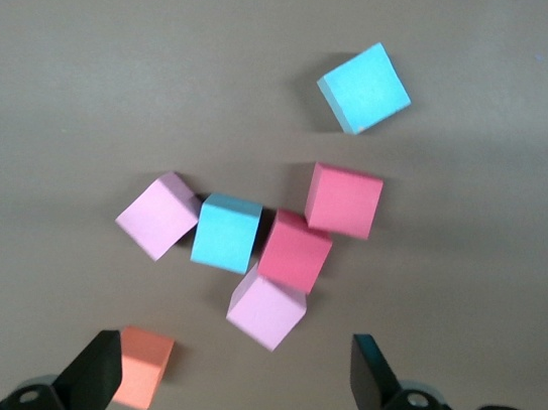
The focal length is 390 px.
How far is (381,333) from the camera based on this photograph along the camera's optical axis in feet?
1.58

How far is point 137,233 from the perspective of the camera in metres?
0.39

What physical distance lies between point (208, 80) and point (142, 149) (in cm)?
10.6

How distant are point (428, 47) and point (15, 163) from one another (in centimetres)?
47.2

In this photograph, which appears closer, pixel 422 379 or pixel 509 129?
pixel 509 129

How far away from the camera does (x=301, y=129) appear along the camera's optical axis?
428 millimetres

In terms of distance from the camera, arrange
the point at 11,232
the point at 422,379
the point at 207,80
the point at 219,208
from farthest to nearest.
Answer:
the point at 422,379, the point at 11,232, the point at 207,80, the point at 219,208

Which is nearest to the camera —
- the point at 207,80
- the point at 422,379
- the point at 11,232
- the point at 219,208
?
the point at 219,208

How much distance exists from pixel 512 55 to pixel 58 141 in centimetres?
49.6

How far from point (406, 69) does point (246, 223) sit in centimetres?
23.2

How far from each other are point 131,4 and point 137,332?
375 mm

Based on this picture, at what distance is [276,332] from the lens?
16.45 inches

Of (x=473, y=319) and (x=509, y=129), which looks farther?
(x=473, y=319)

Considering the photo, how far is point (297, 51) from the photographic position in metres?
0.41

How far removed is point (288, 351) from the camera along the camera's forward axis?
0.49 metres

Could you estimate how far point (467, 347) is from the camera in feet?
1.59

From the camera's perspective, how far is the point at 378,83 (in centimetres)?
35.9

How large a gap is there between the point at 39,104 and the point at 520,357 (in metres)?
0.64

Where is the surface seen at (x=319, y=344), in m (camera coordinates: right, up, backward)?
(0.056, -0.174, -0.487)

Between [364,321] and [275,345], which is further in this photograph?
[364,321]

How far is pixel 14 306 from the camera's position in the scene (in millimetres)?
479

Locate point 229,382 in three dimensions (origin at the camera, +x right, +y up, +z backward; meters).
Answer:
(-0.058, -0.230, -0.502)

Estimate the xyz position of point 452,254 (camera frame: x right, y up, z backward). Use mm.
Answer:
(207, -58, -459)
